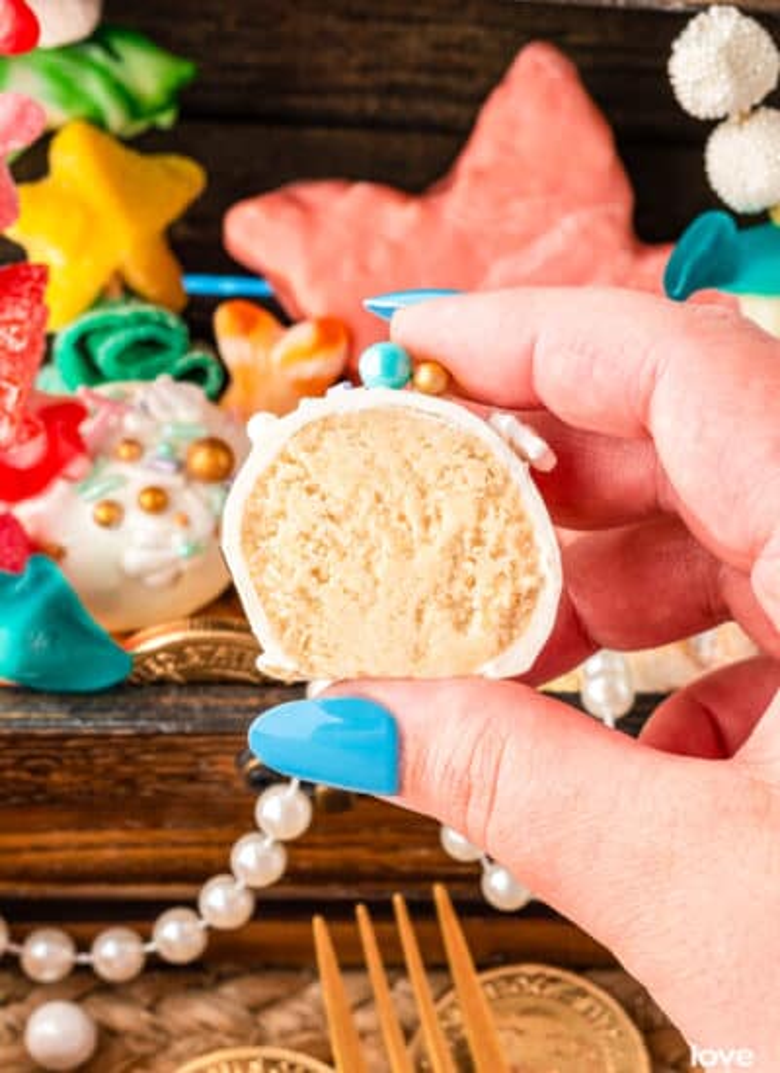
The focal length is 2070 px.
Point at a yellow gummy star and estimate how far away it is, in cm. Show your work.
Position in the image: (104, 221)
Edges: (55, 330), (133, 151)
Size in pixels = √((133 - 55)² + (330 - 151)²) = 195 px
Real size ≈ 3.3 cm
Distance from the camera = focal length × real size / size in pixels = 2070 × 3.3 / 195 = 35.0 cm
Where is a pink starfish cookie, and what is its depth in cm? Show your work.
Position in the image: (467, 215)
Edges: (248, 266), (623, 168)
Size in pixels = √((623 - 248)² + (266 - 168)²) = 388 px
Real size ≈ 6.6 cm
Distance from the camera = focal length × real size / size in pixels = 2070 × 6.6 / 388 = 35.2 cm
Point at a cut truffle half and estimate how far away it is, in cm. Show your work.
Position in the image: (390, 541)
Edges: (231, 494), (558, 596)
Size in pixels = √((558 - 231)² + (596 - 494)²) = 343 px
Real size ≈ 4.2 cm
Distance from the camera = focal length × real size / size in pixels = 2070 × 4.2 / 343 = 25.3 cm
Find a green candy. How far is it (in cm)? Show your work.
Position in the image: (129, 350)
Edges: (53, 350), (217, 357)
Size in pixels = √((217 - 53)² + (357 - 350)²) = 164 px
Real size ≈ 2.8 cm
Distance from the camera = focal length × real size / size in pixels = 2070 × 2.8 / 164 = 35.3 cm
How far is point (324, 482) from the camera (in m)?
0.250
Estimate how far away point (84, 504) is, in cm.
33.0
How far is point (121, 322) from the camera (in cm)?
34.7
